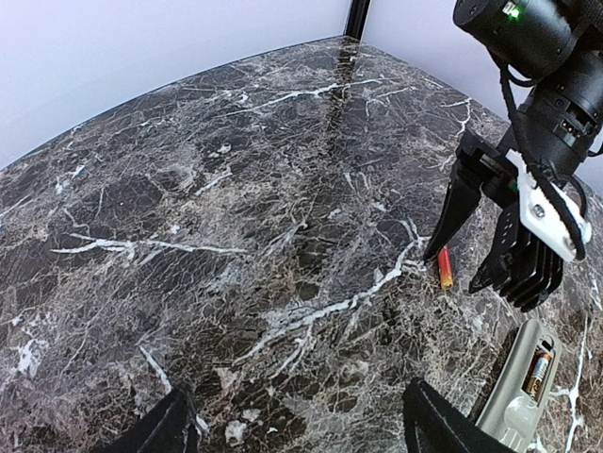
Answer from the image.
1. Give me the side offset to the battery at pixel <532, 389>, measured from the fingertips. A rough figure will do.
Around 18 cm right.
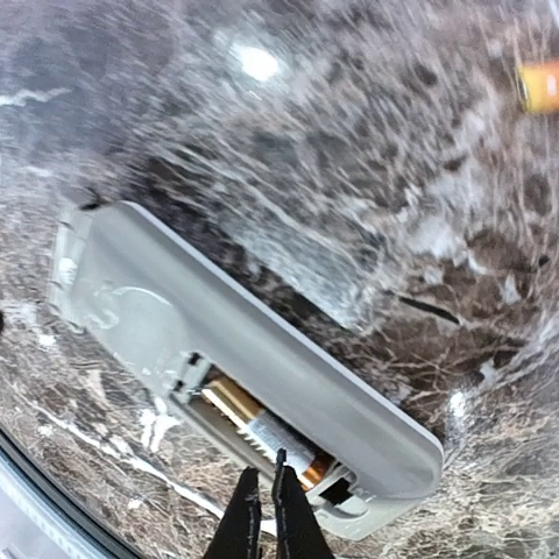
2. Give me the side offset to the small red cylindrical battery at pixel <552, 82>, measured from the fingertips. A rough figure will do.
Around 6 cm right.
